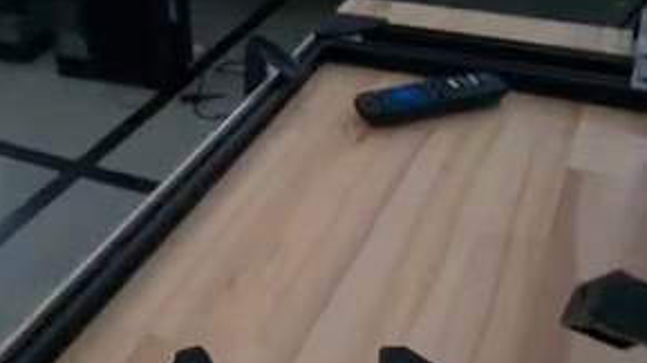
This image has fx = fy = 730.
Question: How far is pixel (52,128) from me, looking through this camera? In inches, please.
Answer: Roughly 91.2 inches.

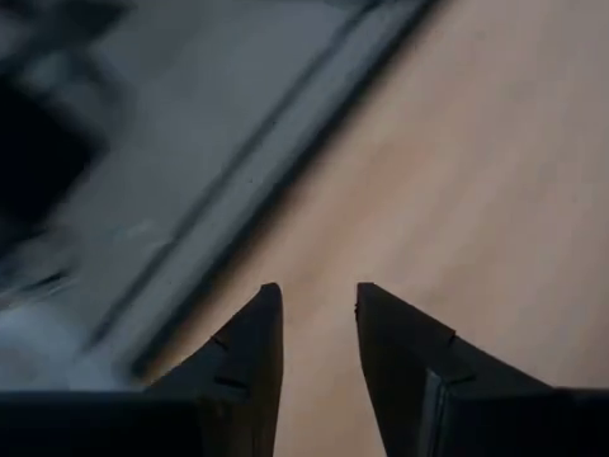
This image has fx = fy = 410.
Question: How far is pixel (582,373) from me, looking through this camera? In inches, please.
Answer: Roughly 9.4 inches.

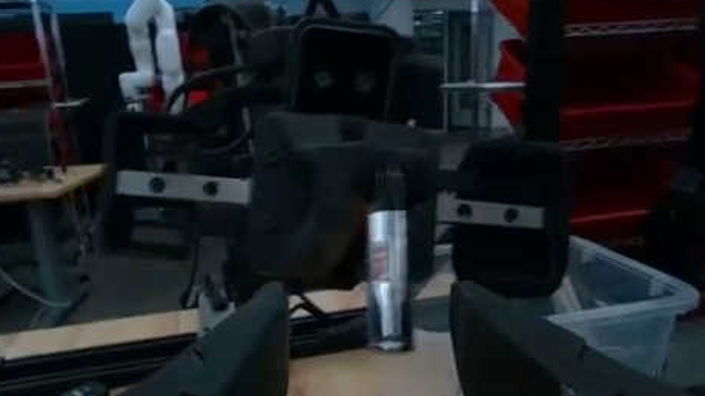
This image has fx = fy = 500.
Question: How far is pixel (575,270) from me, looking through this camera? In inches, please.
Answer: Roughly 21.8 inches.

